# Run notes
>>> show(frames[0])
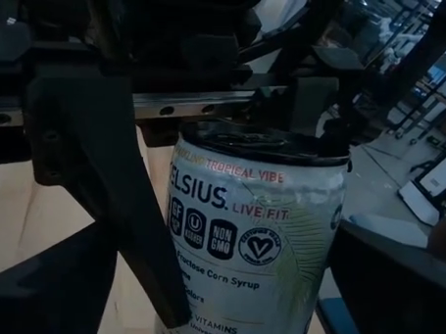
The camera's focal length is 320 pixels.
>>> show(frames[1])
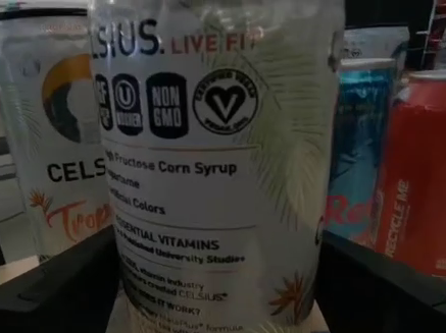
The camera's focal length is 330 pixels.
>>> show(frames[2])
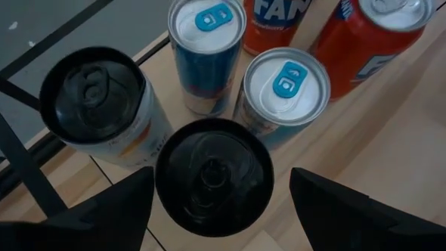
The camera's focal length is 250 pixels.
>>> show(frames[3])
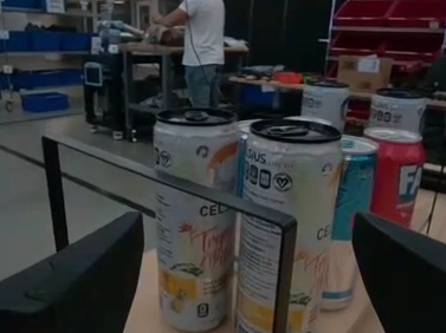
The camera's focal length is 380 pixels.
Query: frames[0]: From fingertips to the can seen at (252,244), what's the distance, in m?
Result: The gap is 0.026 metres.
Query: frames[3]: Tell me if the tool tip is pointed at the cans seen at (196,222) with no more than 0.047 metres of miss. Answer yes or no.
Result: no
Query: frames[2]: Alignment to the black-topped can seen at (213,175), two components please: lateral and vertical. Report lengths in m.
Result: Needs 0.006 metres to the left and 0.002 metres up to point at the black-topped can seen at (213,175).
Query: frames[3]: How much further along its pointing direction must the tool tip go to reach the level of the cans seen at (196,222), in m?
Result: About 0.120 metres along the axis.
